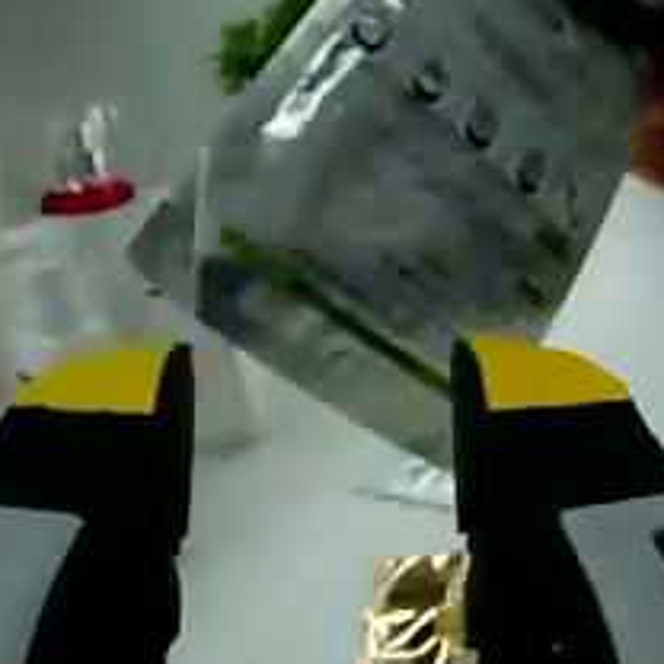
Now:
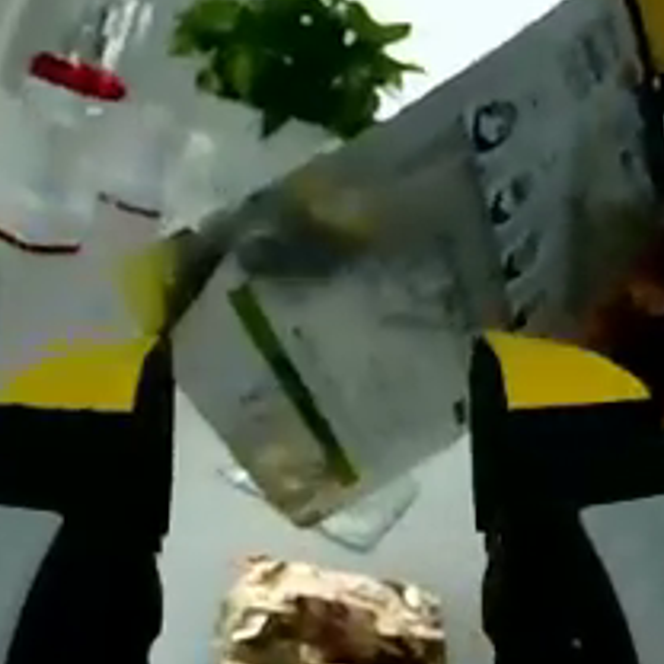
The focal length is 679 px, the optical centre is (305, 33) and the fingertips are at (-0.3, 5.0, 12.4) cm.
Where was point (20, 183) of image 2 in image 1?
[35, 333]
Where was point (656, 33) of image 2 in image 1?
out of view
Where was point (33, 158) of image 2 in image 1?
[33, 310]
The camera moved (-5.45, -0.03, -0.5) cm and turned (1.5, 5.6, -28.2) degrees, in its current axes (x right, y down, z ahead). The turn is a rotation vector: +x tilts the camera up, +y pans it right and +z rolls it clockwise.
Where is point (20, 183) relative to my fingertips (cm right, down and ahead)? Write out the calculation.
In image 1: (35, 333)
Lens distortion: too large to triangulate
Depth ≈ 17.5 cm
Right of the camera ≈ -8.0 cm
Down from the camera ≈ 4.2 cm
Offset = (right, down, depth) - fingertips = (-8.0, 4.2, 17.5) - (-0.3, 5.0, 12.4) = (-7.7, -0.8, 5.1) cm
If I closed now, would that point be between the fingertips? no
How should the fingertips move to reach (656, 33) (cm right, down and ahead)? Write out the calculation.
In image 1: out of view, so can't triangulate
Depth ≈ 17.6 cm
Right of the camera ≈ 10.1 cm
Down from the camera ≈ 0.0 cm
Offset = (right, down, depth) - fingertips = (10.1, 0.0, 17.6) - (-0.3, 5.0, 12.4) = (10.4, -5.0, 5.2) cm
If I closed now, would that point be between the fingertips? no
